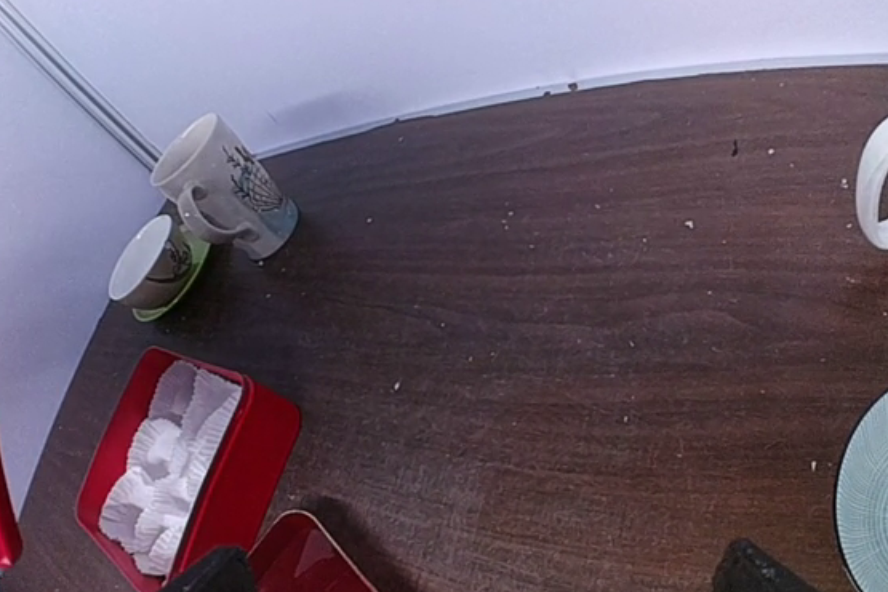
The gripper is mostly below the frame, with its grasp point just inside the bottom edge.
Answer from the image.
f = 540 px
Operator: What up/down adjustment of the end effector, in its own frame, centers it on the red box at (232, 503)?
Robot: 181 mm down
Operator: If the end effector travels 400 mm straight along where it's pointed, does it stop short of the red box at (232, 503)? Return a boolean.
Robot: false
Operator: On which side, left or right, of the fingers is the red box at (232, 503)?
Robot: left
